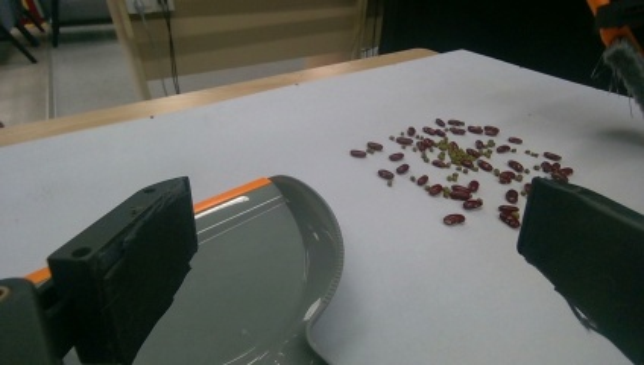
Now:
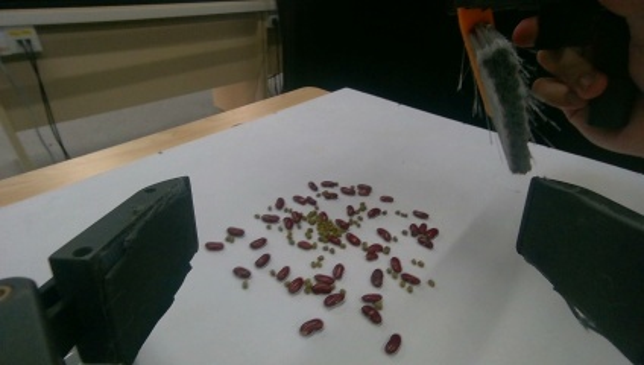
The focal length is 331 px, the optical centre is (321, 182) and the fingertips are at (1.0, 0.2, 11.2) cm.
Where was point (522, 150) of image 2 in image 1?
out of view
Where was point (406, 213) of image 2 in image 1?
[536, 153]
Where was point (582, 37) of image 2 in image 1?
out of view
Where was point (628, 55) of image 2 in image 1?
out of view
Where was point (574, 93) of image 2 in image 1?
out of view
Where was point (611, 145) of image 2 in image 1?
out of view
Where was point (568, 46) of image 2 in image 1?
out of view
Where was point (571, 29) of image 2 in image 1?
out of view
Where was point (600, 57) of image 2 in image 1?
out of view
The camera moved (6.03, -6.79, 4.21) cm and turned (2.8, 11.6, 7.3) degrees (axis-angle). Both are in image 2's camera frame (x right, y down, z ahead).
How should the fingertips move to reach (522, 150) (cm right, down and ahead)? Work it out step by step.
Same point in image 1: out of view, so can't triangulate
Depth ≈ 18.0 cm
Right of the camera = (x − centre x) × depth ÷ focal length = (522 − 321) × 18.0 ÷ 331 = 10.9 cm
Down from the camera = (y − centre y) × depth ÷ focal length = (150 − 182) × 18.0 ÷ 331 = -1.7 cm
From the fingertips = (right, down, depth) − fingertips = (10.9, -1.7, 18.0) − (1.0, 0.2, 11.2) = (9.9, -1.9, 6.8) cm
Between the fingers? no
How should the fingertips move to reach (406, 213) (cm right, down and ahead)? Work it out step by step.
Same point in image 1: (536, 153)
Lens distortion: small
With the camera's turn undone = (536, 153) rotated by (-2.8, -11.6, -7.3) degrees = (446, 151)
Parallax in y = 151 − 213 = -62 px
Pixels from centre = 151 − 182 = -31 px
Depth = (focal length × move down − pixels from centre × move ahead) ÷ parallax = (331 × (-6.79) − (-31) × 4.21) ÷ (-62) = (-2247.49 − (-130.51)) ÷ (-62) = -2116.98 ÷ (-62) = 34.1 cm
Right of the camera = (x − centre x) × depth ÷ focal length = (406 − 321) × 34.1 ÷ 331 = 8.8 cm
Down from the camera = (y − centre y) × depth ÷ focal length = (213 − 182) × 34.1 ÷ 331 = 3.2 cm
From the fingertips = (right, down, depth) − fingertips = (8.8, 3.2, 34.1) − (1.0, 0.2, 11.2) = (7.8, 3.0, 22.9) cm
Between the fingers? no
